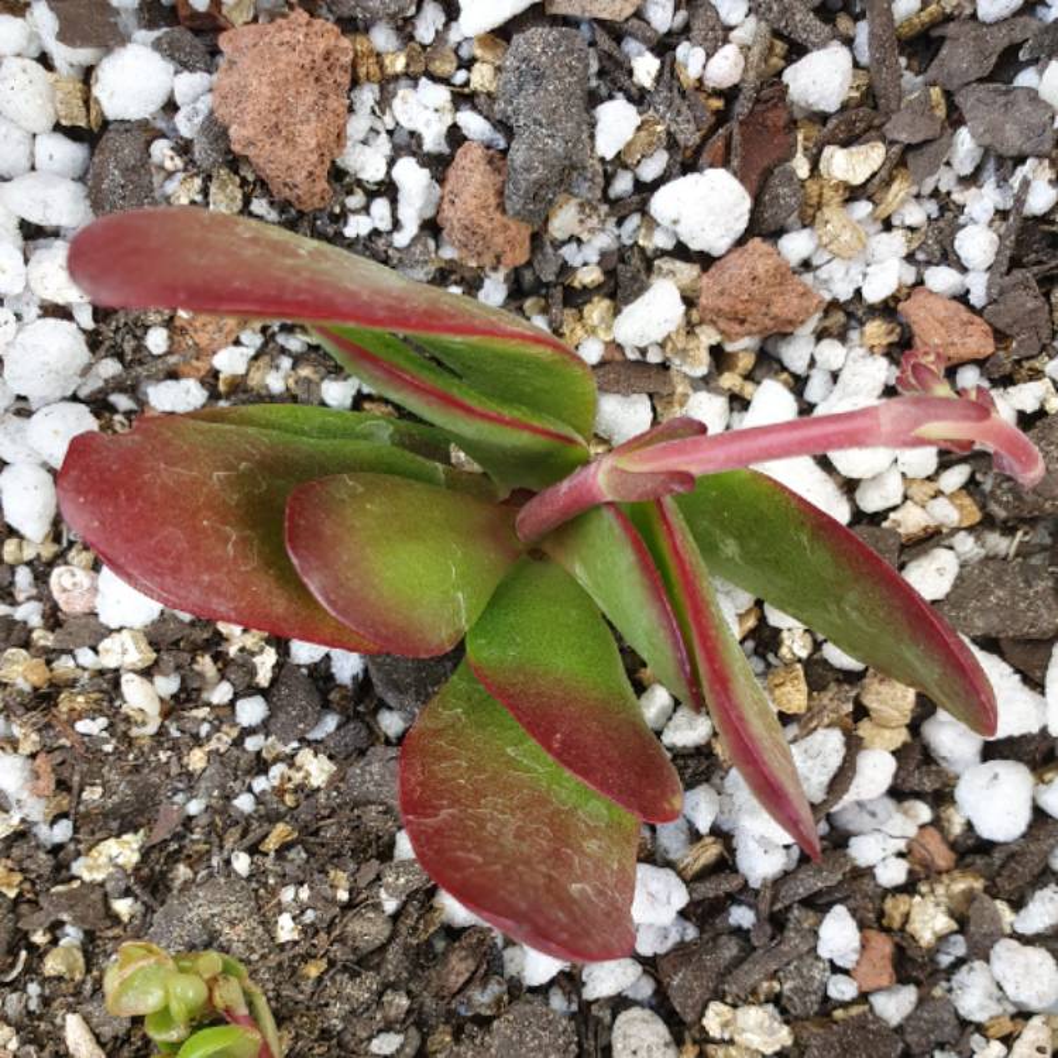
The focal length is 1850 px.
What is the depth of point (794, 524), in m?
0.176
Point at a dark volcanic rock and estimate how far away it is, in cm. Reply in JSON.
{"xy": [546, 122], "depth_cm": 19.7}
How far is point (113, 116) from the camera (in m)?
0.202
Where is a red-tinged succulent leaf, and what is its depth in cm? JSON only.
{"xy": [323, 294], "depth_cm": 14.6}
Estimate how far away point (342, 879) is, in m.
0.199
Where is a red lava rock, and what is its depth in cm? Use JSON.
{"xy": [287, 102], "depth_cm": 19.6}
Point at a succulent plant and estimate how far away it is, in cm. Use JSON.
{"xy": [504, 555], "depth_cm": 18.0}
